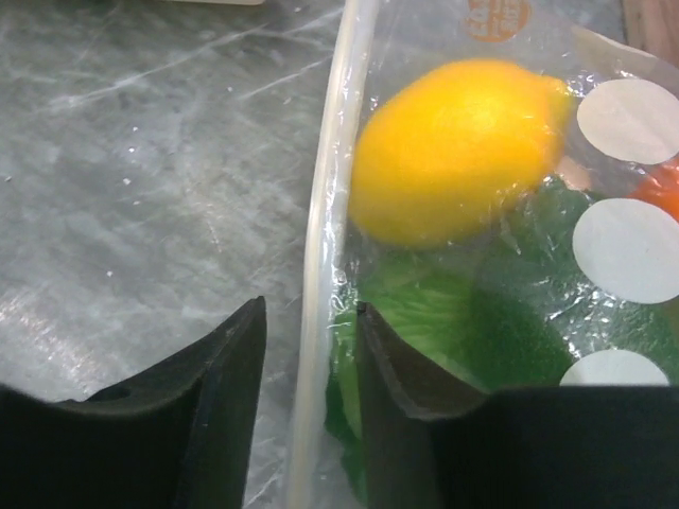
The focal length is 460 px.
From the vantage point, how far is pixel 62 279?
207 mm

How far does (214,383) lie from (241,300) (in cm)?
14.6

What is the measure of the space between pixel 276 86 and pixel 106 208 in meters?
0.104

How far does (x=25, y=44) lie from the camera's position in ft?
0.679

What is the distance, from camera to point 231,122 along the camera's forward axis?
0.229 metres

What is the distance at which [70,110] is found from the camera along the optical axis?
21.1 centimetres

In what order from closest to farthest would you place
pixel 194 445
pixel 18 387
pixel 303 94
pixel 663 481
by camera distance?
pixel 663 481 → pixel 194 445 → pixel 18 387 → pixel 303 94

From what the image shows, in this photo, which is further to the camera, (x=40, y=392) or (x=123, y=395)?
(x=40, y=392)

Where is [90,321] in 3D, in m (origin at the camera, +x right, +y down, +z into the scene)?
(-0.115, 0.031, 0.209)

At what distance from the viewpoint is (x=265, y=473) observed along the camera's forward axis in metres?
0.227

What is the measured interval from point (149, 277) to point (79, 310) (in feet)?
0.112

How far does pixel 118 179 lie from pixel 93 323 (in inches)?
2.70

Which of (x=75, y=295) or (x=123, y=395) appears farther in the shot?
(x=75, y=295)

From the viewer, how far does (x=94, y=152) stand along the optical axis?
0.213 metres

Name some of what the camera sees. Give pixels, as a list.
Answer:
- lemon (456, 148)

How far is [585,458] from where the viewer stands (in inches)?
1.20

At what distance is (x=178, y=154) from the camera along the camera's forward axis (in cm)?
22.2

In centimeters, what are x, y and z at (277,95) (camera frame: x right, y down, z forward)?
(-3.2, -8.2, 23.6)
